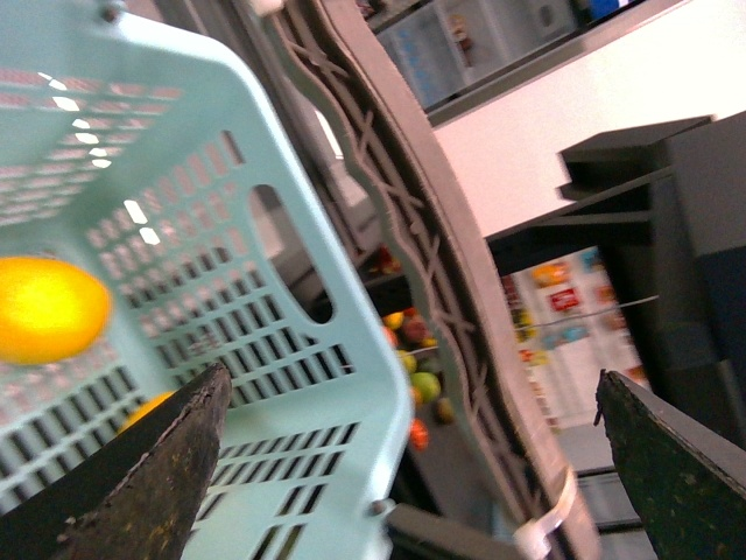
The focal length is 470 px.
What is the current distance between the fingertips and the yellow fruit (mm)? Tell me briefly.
Straight-line range from the fingertips to the yellow fruit: 270 mm.
